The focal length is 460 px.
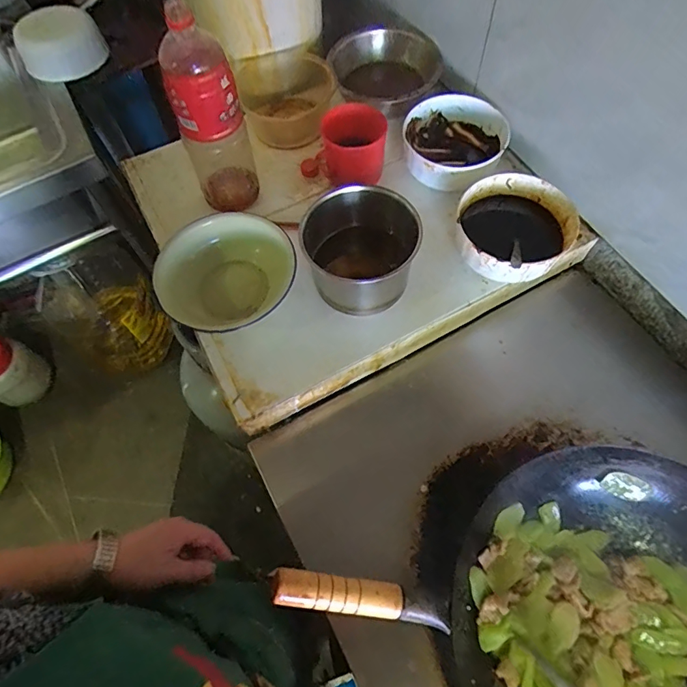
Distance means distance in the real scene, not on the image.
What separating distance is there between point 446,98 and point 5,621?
0.871 metres

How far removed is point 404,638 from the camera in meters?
0.574

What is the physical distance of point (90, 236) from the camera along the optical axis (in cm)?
108.6

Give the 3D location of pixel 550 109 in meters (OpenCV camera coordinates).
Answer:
(0.319, -0.361, 0.706)

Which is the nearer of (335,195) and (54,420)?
(335,195)

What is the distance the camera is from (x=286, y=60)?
0.851 meters

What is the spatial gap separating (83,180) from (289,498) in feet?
2.524

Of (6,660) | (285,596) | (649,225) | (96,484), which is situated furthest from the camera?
(96,484)

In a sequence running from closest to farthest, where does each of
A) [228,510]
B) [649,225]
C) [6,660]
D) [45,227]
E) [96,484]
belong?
[6,660] < [649,225] < [45,227] < [228,510] < [96,484]

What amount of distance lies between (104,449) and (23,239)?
0.881 m

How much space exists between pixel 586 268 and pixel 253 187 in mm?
592

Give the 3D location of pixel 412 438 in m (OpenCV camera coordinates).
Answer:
(0.100, 0.139, 0.665)

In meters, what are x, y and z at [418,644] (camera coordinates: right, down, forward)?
(0.092, 0.373, 0.566)

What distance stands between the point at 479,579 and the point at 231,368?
42.8cm

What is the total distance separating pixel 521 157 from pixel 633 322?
1.122ft

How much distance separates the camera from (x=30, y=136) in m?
1.176

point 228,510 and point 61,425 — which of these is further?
point 61,425

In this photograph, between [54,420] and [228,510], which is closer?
[228,510]

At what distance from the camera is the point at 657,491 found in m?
0.553

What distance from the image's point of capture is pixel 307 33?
34.87 inches

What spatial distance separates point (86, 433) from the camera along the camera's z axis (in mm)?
1650

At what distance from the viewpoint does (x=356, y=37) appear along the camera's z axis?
84.1 cm

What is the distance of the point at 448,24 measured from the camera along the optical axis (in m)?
0.801
